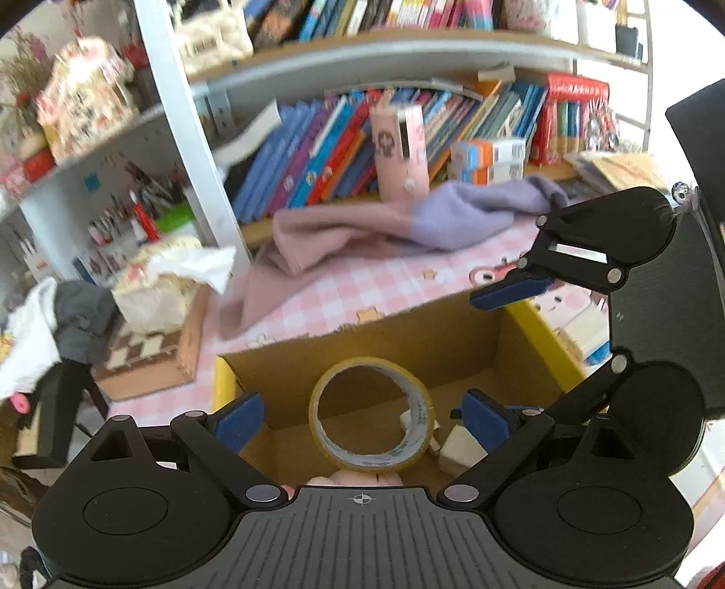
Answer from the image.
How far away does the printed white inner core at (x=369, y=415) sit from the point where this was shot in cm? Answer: 31.5 centimeters
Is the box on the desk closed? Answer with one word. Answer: No
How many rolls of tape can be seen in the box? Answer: There is one roll of tape in the box.
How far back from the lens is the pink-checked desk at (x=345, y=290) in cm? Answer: 46.1 centimeters
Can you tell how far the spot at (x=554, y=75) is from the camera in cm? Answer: 50.4 centimeters
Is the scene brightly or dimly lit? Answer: The scene is brightly lit.
